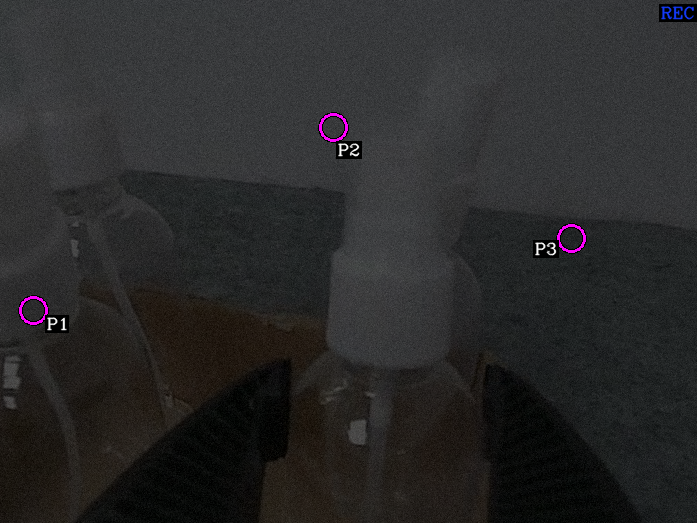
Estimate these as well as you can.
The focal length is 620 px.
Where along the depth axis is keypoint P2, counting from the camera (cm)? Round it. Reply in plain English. From the viewpoint of this photo, keypoint P2 is 36 centimetres away.
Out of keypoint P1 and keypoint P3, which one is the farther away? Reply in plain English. Measured from the camera, the farther of keypoint P1 and keypoint P3 is keypoint P3.
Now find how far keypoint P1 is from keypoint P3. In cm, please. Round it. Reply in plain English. The estimated distance from keypoint P1 to keypoint P3 is 31 centimetres.
